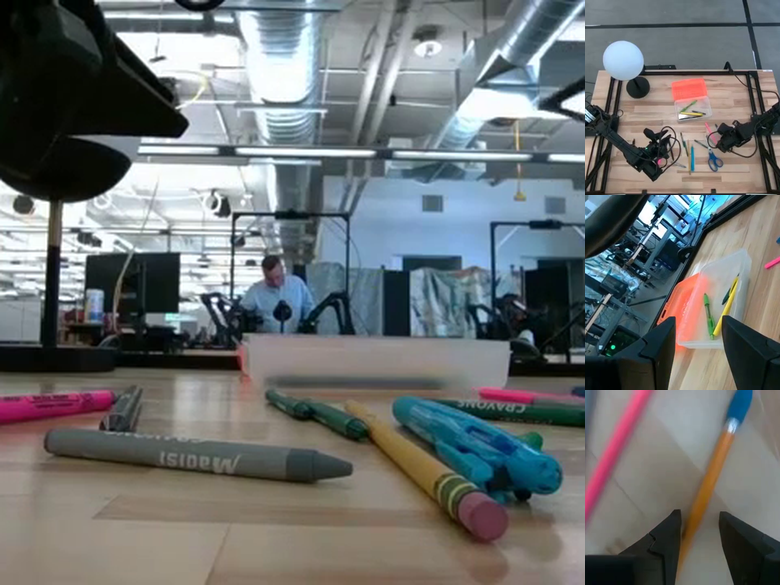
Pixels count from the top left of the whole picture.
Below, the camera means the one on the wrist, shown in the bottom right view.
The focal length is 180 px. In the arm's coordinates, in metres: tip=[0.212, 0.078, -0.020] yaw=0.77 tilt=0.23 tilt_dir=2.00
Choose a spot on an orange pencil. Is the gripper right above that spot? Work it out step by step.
Orange pencil: at (711, 479)
Spot straight below the gripper: (700, 518)
Offset right in the picture ≈ 0.005 m
Offset up in the picture ≈ 0.024 m
Picture right, in the arm's axes = (cos(yaw), sin(yaw)) = (cos(0.77), sin(0.77)) = (0.718, 0.696)
Picture up, in the arm's axes = (-sin(yaw), cos(yaw)) = (-0.696, 0.718)
Move = offset right × picture right + offset up × picture up = 0.005 × (0.718, 0.696) + 0.024 × (-0.696, 0.718) = (-0.013, 0.021) m
Target = tip + move = (0.212, 0.078) + (-0.013, 0.021) = (0.199, 0.099) m
Length of the move = √((-0.013)² + 0.021²) = 0.025 m
Lined up (within 0.02 m)? 0.025 ≥ 0.02, so no
